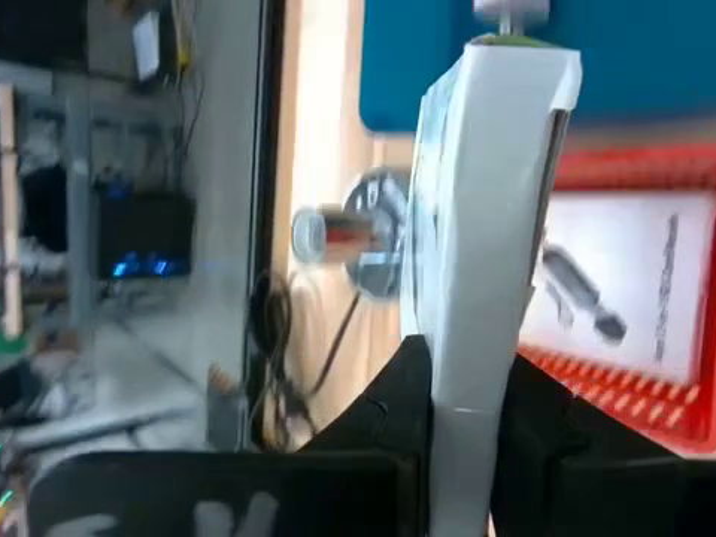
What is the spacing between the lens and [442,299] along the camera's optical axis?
6.9 cm

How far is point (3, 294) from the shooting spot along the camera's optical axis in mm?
2648

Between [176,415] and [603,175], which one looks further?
[176,415]

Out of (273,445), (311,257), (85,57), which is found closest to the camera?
(311,257)

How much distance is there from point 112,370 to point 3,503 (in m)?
0.925

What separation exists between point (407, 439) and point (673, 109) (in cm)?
22.9

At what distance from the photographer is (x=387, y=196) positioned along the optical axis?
1.132 feet

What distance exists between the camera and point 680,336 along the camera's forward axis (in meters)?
0.202

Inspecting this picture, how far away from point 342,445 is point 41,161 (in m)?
3.357

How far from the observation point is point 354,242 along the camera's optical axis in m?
0.322

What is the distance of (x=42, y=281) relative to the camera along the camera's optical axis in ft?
9.290

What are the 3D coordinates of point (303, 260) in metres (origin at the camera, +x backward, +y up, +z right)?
(-0.325, 0.005, -0.036)

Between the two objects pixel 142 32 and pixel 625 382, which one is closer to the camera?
pixel 625 382

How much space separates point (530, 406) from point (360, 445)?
2.7 centimetres

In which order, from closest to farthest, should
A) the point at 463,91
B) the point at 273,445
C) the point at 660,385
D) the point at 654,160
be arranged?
the point at 463,91 → the point at 654,160 → the point at 660,385 → the point at 273,445

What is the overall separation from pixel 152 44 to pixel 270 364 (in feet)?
10.271

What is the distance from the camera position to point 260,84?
0.474m

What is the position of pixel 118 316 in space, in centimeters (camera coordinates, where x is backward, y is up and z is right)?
(-293.8, -28.7, -140.6)

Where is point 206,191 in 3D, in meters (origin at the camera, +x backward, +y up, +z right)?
(-2.758, 0.428, -0.838)

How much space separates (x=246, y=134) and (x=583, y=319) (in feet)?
7.647

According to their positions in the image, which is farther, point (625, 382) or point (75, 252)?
point (75, 252)

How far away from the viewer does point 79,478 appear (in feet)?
0.119

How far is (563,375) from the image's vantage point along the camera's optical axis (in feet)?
0.782
